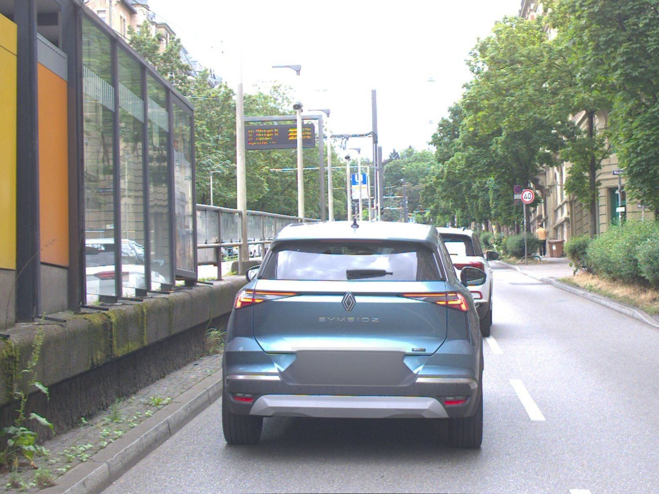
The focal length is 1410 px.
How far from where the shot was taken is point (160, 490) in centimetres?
821

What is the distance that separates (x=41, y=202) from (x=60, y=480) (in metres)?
2.38

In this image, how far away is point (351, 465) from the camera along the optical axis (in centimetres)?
913

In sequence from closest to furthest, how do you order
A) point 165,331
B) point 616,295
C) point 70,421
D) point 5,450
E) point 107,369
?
point 5,450, point 70,421, point 107,369, point 165,331, point 616,295

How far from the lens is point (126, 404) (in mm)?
10758

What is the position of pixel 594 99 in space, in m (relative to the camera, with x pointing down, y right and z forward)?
(-3.55, 6.40, 33.97)

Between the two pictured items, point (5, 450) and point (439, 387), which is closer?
point (5, 450)

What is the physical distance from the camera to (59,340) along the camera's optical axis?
8.58 meters

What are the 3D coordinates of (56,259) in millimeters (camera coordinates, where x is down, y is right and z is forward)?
(80, -1831, 9479)

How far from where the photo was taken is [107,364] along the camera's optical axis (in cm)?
982

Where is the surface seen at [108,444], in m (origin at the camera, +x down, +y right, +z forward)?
(1.24, -1.40, 8.97)

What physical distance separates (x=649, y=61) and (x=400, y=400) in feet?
58.6

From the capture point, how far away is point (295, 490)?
27.8 ft

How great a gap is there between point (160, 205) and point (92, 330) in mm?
3490

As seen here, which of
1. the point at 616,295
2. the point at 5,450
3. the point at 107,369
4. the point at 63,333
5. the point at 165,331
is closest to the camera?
the point at 5,450

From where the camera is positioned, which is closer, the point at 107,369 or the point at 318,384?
the point at 318,384

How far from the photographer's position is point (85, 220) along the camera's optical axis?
1031 centimetres

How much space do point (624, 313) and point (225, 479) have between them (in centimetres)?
1889

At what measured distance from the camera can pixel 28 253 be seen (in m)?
9.10

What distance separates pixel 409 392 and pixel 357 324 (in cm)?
51

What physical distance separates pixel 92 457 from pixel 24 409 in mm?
537

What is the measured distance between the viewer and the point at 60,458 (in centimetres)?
825
